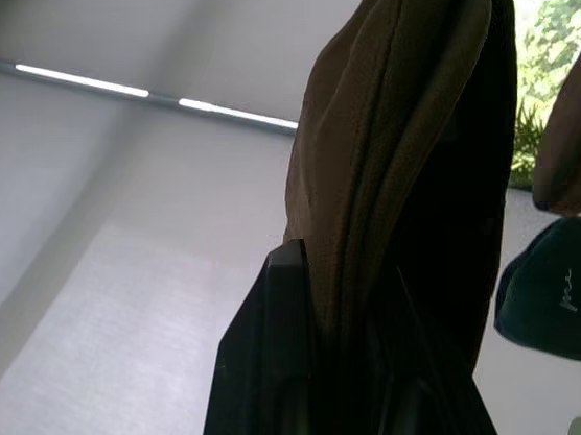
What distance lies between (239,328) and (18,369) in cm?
87.4

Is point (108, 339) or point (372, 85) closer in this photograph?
point (372, 85)

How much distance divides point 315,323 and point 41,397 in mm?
830

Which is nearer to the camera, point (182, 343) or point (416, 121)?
point (416, 121)

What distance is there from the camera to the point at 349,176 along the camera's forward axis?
0.229ft

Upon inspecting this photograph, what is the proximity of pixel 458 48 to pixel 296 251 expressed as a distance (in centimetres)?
4.8

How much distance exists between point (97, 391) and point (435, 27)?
80.1 cm

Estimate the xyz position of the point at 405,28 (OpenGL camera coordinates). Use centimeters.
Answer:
(2.1, 3.4, -7.4)

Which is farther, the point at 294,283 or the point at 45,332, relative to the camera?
the point at 45,332

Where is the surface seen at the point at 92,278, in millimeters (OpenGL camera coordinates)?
(-412, -127, -841)

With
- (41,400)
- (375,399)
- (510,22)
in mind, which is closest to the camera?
(375,399)

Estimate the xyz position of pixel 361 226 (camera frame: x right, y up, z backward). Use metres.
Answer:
(0.011, -0.002, -0.068)

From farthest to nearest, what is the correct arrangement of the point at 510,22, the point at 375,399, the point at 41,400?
the point at 41,400, the point at 510,22, the point at 375,399

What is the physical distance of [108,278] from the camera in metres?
0.84

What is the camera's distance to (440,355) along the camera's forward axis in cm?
6.4

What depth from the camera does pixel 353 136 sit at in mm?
72

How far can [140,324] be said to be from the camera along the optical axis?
0.78 m

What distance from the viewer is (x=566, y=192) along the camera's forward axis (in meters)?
0.20

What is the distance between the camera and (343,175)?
2.81 inches

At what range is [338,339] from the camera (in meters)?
0.07

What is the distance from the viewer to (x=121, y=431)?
2.179ft
